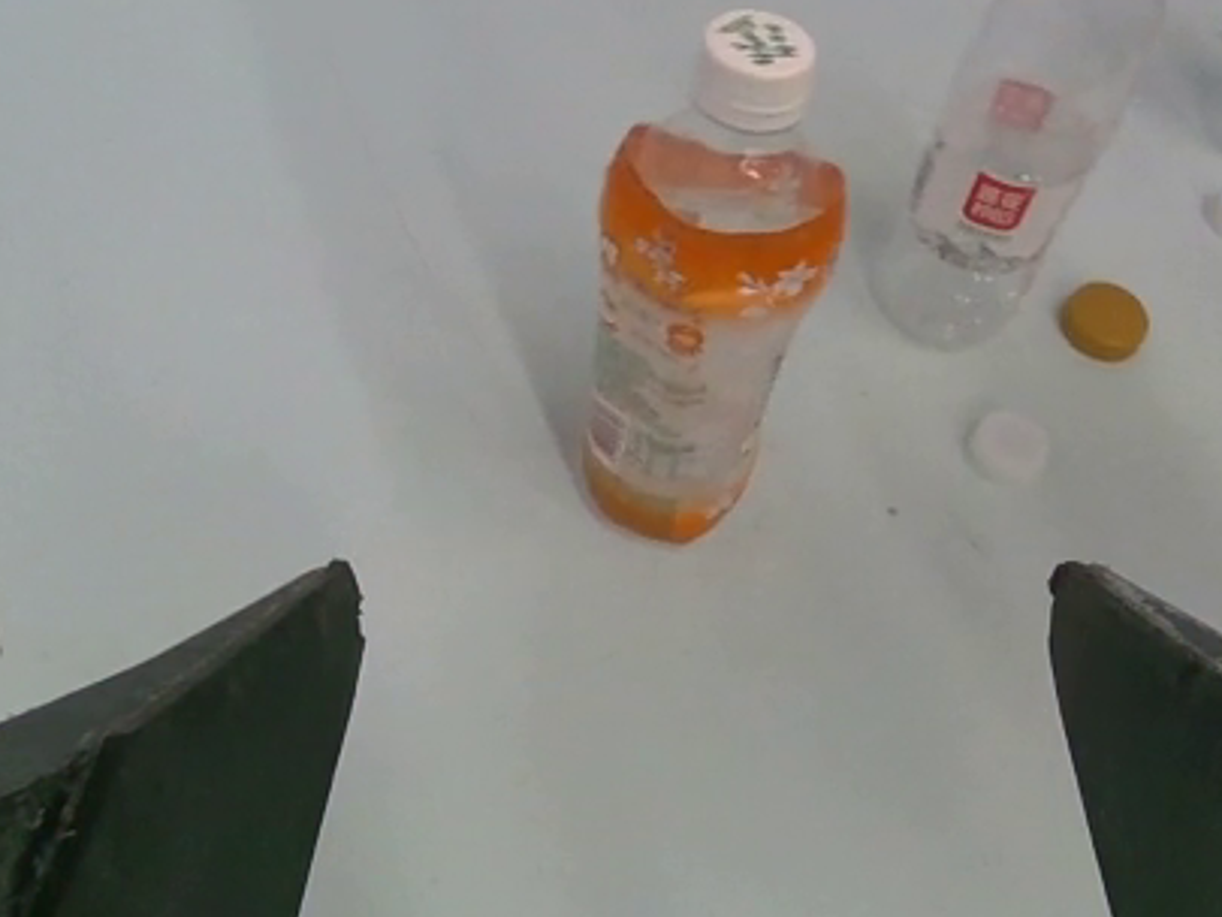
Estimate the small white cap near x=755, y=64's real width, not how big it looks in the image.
2.7 cm
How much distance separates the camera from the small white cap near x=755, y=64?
29.4 cm
